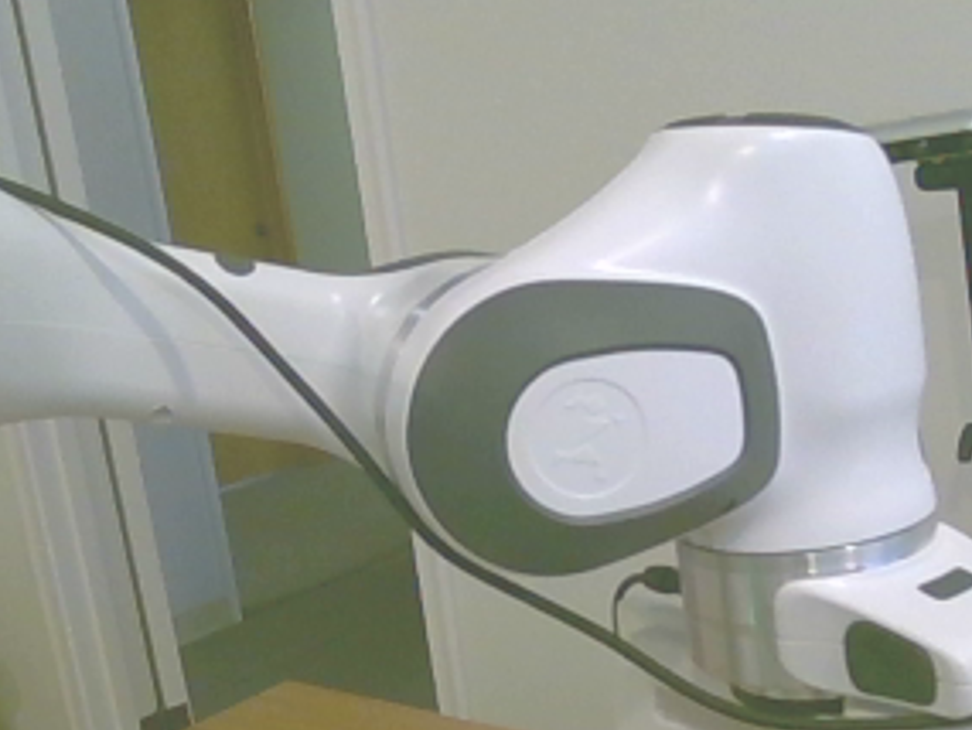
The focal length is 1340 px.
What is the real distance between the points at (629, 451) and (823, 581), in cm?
8.2
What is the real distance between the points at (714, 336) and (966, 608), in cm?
11.3
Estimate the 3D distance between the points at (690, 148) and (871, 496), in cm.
11.7
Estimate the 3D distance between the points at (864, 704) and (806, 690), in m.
0.026
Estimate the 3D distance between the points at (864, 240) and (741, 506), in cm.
8.6
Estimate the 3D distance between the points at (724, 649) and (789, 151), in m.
0.155
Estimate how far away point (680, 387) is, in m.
0.369
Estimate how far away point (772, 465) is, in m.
0.395
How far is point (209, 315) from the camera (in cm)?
45.4
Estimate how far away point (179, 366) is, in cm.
45.3
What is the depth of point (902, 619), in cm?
39.0
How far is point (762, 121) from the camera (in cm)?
38.5
